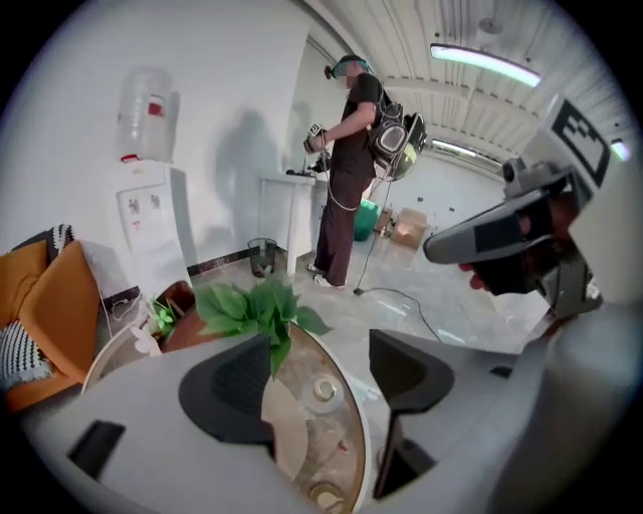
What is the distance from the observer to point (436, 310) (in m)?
1.223

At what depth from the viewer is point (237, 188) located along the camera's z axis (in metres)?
1.109

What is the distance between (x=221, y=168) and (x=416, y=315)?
6.522 ft

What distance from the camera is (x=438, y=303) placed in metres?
1.331

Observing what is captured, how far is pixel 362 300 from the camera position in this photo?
123.0cm

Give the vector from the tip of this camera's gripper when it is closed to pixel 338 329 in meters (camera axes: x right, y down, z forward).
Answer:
(0.096, 0.425, 0.827)

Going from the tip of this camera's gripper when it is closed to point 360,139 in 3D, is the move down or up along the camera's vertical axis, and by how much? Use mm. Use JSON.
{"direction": "up", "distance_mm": 716}

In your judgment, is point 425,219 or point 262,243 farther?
point 425,219

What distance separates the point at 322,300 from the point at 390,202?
17.280 ft

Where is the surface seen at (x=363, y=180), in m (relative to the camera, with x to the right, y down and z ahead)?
(0.243, -0.458, 0.829)

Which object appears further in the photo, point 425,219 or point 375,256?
point 425,219

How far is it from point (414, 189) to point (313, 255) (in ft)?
16.276

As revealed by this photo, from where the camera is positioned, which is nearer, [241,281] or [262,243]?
[241,281]

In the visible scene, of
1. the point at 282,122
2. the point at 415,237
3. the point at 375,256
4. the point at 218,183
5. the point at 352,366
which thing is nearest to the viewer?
the point at 352,366

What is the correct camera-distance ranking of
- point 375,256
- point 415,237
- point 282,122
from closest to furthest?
point 282,122, point 375,256, point 415,237

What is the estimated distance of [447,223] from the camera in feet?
14.248

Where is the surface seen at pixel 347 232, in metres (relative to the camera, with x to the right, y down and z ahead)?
(0.168, -0.167, 1.006)

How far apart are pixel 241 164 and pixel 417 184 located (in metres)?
5.555

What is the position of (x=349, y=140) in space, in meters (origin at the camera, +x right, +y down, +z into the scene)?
(0.152, -0.662, 0.725)

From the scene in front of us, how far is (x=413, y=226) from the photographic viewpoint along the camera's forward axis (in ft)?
8.963

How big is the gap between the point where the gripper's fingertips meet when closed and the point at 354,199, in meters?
0.887

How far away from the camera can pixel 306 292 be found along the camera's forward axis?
1.201 m

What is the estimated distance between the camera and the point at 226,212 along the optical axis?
1.123 m

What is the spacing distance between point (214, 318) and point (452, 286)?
98.21 inches

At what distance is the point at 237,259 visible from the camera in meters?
1.398

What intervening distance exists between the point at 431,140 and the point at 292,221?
16.755ft

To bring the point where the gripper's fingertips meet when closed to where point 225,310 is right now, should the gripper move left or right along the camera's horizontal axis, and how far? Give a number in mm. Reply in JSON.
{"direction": "left", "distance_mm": 143}
